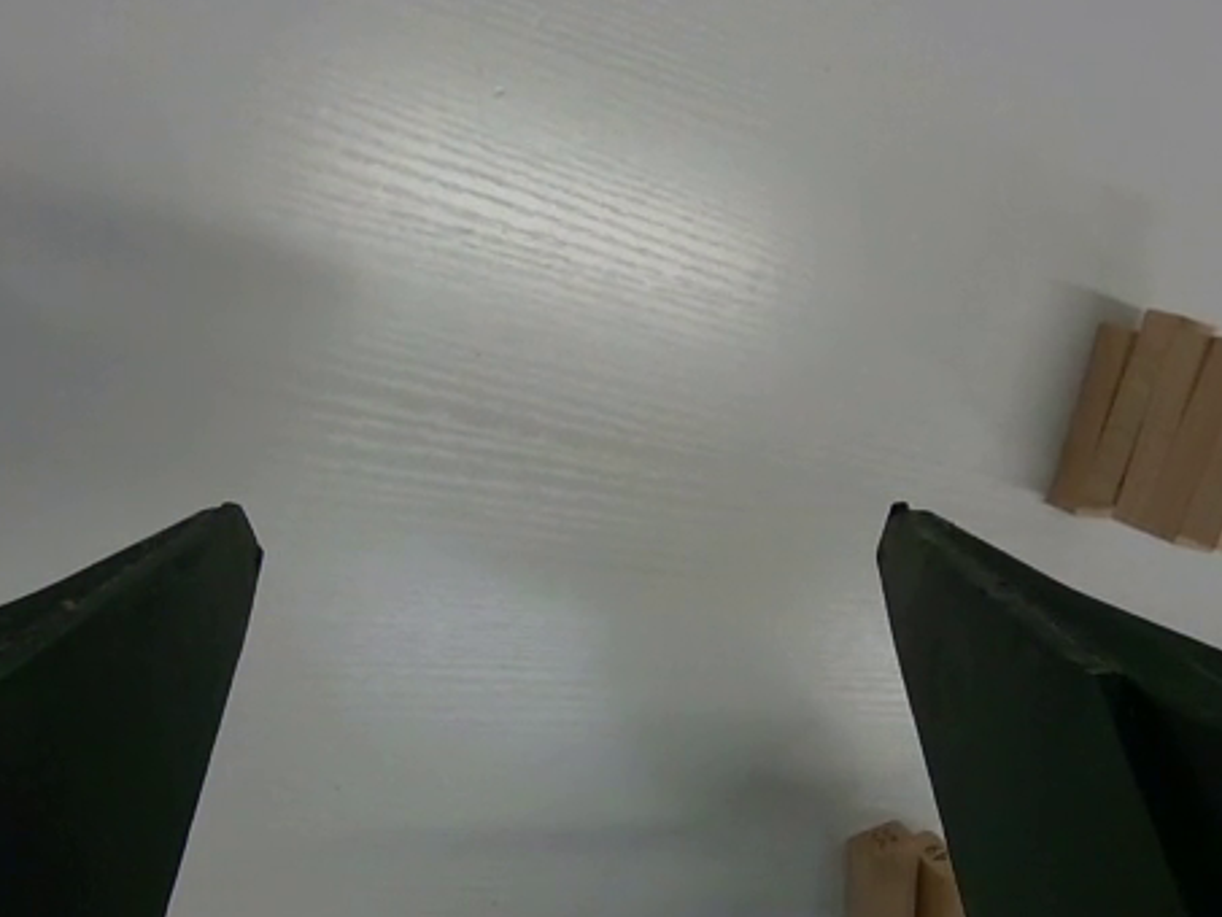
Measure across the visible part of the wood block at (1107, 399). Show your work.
True size: about 7.4 cm
Endpoints: (1075, 513), (1129, 327)
Apparent size = sqrt((1129 - 1075)^2 + (513 - 327)^2) = 194 px
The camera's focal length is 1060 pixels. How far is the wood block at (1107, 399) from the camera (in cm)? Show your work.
Depth = focal length * true size / apparent size = 1060 * 7.4 / 194 = 40.4 cm
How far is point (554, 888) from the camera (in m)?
0.361
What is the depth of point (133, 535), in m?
0.271
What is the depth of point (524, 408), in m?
0.309
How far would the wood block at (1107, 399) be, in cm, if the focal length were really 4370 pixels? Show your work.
Depth = focal length * true size / apparent size = 4370 * 7.4 / 194 = 166.7 cm
